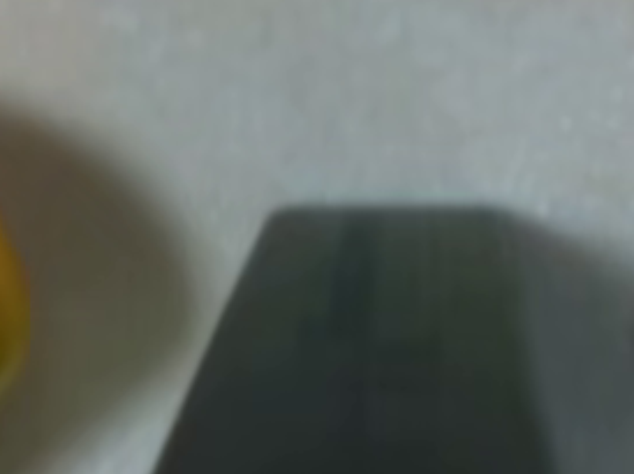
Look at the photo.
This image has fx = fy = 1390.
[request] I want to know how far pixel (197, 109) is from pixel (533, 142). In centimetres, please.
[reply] 4.4 centimetres.
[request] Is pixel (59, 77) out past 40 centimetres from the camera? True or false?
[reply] False.
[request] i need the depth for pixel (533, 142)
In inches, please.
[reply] 7.1 inches.
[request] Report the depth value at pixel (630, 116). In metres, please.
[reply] 0.177 metres.
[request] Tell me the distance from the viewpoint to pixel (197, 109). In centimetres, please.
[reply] 18.2 centimetres.
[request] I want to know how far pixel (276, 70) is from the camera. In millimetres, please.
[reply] 180 millimetres.
